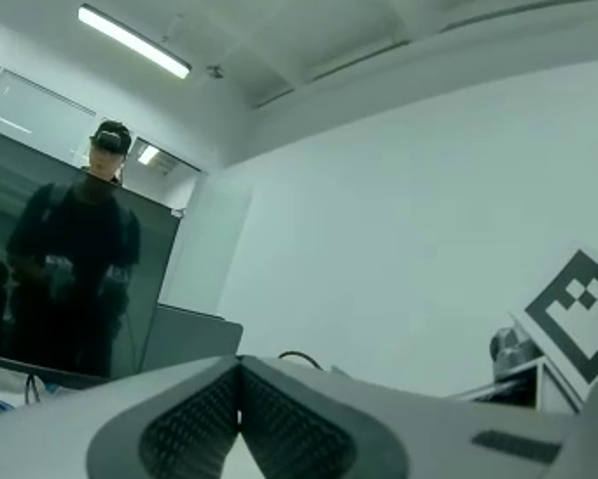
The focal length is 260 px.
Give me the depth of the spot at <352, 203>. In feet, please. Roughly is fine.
Approx. 6ft
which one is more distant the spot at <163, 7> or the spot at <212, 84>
The spot at <212, 84>
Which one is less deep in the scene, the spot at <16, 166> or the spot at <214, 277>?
The spot at <16, 166>
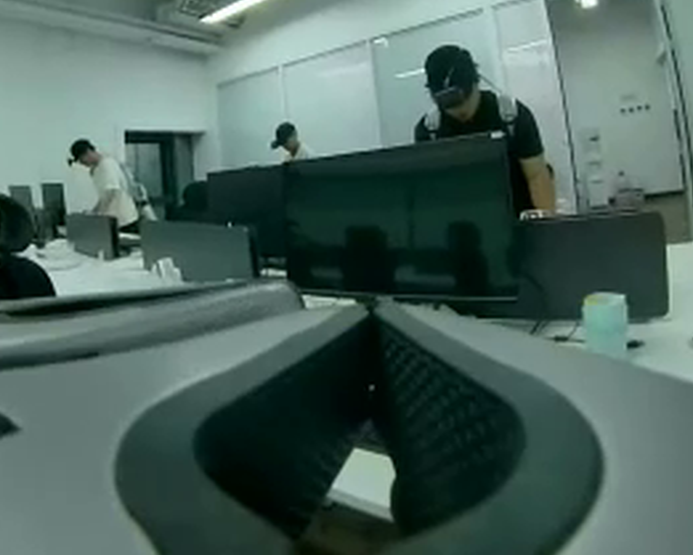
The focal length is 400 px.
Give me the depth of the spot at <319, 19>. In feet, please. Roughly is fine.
Approx. 12ft
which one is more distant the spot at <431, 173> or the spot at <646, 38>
The spot at <646, 38>
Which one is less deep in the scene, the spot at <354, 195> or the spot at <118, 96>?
The spot at <354, 195>
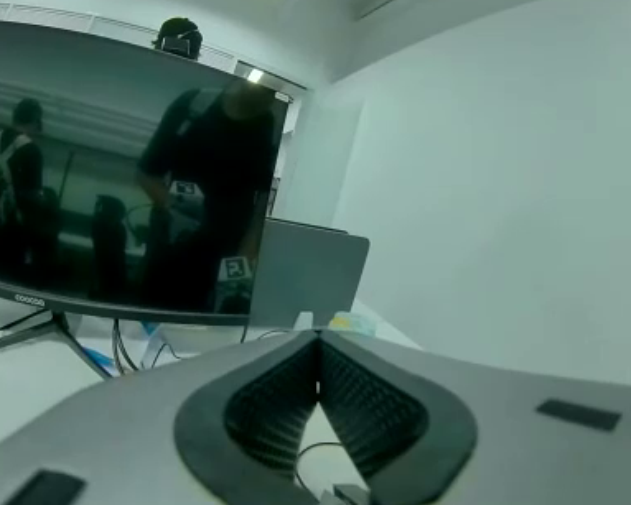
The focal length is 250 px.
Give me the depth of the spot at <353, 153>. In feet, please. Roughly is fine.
Approx. 7ft
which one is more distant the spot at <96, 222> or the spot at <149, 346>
The spot at <149, 346>
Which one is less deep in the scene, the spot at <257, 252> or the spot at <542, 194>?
The spot at <257, 252>
